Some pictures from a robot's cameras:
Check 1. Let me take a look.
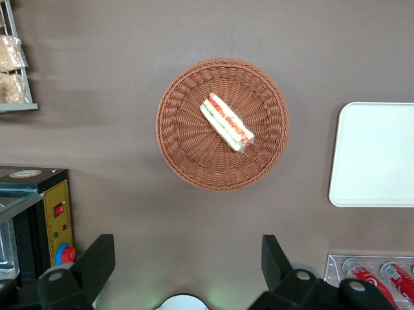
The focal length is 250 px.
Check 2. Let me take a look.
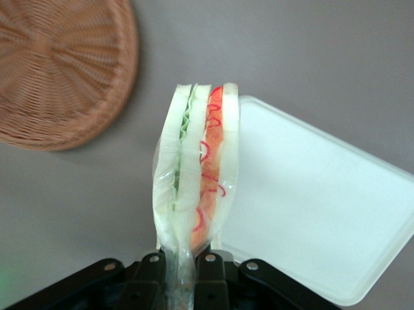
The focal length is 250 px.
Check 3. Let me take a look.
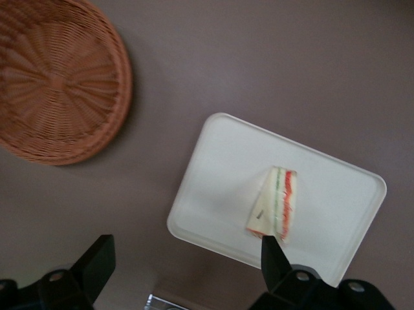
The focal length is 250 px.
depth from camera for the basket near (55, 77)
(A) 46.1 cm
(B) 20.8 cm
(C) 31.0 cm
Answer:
A
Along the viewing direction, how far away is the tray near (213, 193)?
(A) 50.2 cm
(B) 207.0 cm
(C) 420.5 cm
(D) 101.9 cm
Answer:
A
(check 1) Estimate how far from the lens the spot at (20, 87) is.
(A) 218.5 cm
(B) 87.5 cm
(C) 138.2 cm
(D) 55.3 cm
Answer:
D
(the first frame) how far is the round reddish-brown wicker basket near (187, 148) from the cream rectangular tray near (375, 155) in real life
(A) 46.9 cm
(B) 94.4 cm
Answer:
A
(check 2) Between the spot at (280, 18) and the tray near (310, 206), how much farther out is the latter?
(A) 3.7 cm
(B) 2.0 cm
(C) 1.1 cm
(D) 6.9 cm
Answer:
D
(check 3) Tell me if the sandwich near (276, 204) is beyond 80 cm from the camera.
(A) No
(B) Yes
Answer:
A
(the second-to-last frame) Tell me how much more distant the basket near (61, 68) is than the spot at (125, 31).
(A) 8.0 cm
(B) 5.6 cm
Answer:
B
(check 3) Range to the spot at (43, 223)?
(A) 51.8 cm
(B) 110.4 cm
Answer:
A
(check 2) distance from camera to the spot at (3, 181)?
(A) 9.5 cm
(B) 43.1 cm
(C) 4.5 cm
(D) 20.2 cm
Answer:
B
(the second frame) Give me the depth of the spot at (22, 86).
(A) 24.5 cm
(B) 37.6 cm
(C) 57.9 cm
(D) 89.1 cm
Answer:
B
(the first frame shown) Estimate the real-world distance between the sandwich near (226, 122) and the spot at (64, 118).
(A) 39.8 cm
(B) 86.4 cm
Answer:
A
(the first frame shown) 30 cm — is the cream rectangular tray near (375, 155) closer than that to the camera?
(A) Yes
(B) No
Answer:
B
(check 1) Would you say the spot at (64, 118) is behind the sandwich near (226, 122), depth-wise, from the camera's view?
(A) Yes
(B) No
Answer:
A
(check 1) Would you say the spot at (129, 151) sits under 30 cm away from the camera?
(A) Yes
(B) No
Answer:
B
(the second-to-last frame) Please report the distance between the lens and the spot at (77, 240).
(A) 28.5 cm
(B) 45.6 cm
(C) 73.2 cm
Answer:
B
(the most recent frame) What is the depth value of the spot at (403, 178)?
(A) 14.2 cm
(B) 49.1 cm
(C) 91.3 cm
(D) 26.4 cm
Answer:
B
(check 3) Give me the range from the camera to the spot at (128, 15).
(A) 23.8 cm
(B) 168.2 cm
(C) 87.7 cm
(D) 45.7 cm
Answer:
D
